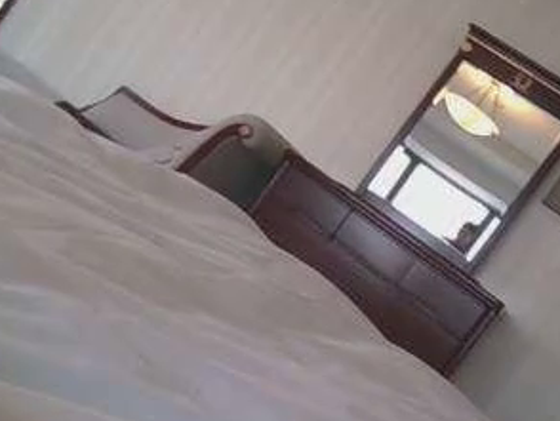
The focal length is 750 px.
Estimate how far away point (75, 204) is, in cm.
67.4
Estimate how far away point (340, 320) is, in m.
1.186
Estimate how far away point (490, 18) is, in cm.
360.5
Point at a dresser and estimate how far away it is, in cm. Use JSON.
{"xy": [421, 301], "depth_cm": 309.7}
